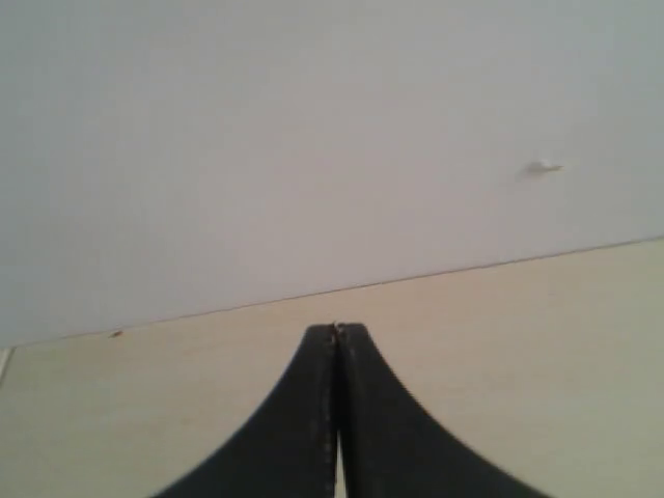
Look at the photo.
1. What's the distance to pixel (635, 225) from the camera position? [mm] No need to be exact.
around 398 millimetres
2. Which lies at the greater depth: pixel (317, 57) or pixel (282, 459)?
pixel (317, 57)
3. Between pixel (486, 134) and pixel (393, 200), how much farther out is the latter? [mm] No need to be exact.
around 47 millimetres
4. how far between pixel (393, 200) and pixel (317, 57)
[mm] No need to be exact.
around 127 millimetres
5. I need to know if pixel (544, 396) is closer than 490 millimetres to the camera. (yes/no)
yes
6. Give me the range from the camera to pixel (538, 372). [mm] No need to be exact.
around 380 millimetres
